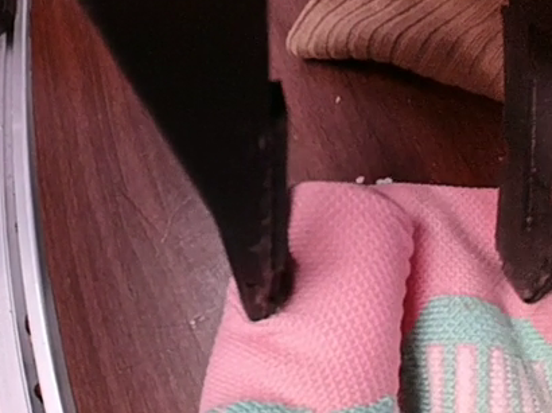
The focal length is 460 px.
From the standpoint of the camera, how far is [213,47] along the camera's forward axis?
0.04 metres

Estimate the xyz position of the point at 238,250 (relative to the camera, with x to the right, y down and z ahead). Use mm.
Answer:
(-6, 7, 70)

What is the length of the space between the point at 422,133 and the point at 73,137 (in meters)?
0.13

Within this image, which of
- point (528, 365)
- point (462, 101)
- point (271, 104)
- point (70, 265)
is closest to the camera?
point (271, 104)

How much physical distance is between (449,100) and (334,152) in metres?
0.04

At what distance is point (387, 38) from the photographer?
121mm

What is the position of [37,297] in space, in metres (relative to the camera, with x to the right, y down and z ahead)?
(-0.086, 0.032, 0.148)

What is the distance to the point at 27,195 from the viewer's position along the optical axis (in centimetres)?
16.7

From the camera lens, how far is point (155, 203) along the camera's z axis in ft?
0.46

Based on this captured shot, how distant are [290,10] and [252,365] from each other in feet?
0.38

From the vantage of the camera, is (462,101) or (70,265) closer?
(462,101)

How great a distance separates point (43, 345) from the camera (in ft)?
0.46

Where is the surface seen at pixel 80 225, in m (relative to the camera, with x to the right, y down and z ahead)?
(-0.068, 0.006, 0.150)

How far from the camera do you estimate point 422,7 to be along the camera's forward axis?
0.381 feet

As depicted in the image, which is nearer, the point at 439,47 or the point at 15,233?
the point at 439,47

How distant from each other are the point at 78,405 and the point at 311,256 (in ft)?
0.33

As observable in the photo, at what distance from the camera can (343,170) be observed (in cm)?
11.9

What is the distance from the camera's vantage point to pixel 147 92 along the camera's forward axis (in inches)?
1.83

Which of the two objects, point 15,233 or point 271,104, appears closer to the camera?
point 271,104

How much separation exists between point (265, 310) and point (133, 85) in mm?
45

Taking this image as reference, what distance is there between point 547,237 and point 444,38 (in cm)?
6.2

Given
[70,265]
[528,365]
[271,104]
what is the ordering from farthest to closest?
1. [70,265]
2. [528,365]
3. [271,104]

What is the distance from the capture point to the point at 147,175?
0.473ft
